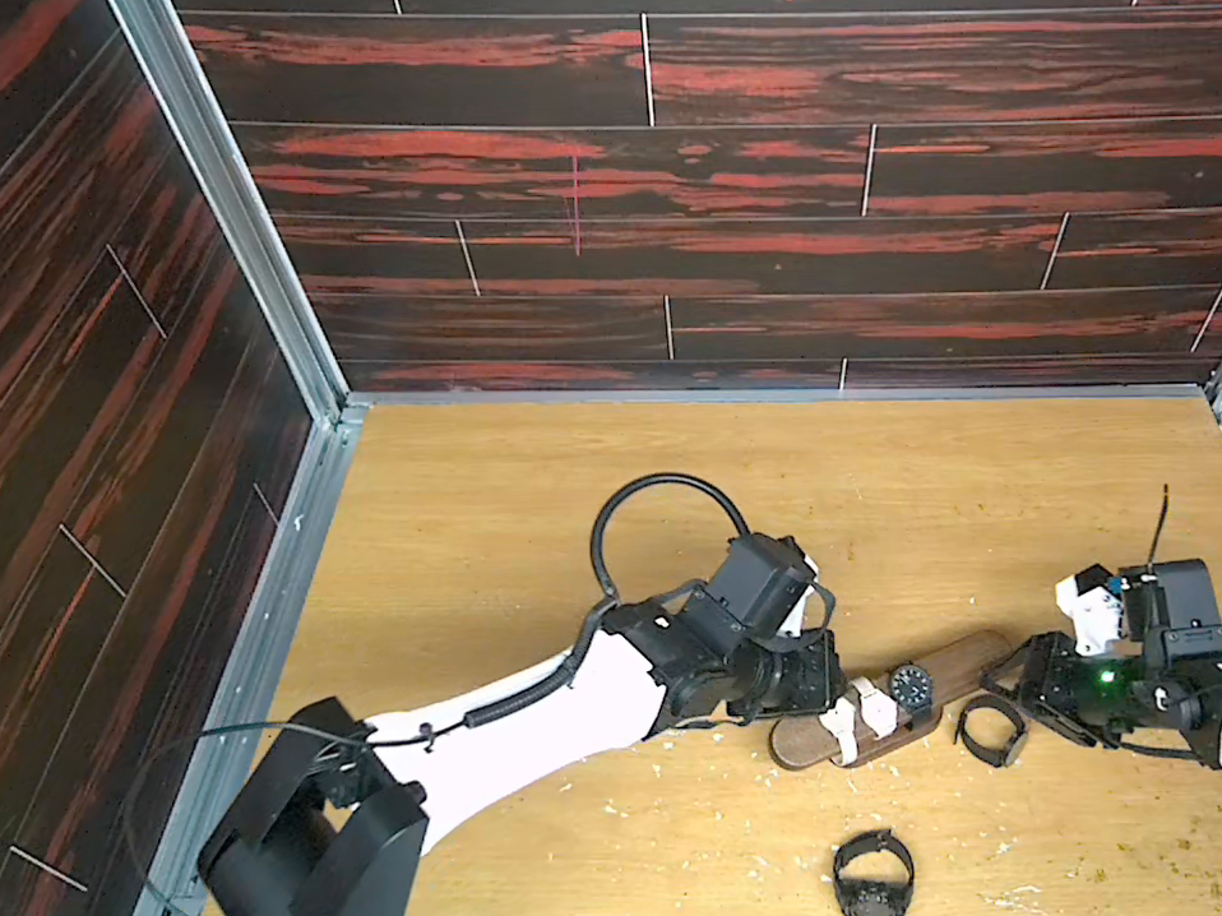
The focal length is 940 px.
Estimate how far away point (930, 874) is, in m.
0.847
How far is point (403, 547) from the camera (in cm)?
108.2
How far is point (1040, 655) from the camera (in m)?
0.789
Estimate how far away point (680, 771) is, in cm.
91.1
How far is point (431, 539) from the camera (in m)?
1.094
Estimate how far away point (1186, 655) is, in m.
0.675
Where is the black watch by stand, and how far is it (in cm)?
(962, 732), 92.4 cm
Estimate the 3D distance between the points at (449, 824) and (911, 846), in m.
0.499
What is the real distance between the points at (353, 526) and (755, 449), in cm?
49.0
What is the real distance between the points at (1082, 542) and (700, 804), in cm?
53.4
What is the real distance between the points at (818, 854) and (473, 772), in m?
0.474
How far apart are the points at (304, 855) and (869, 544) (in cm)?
72.0
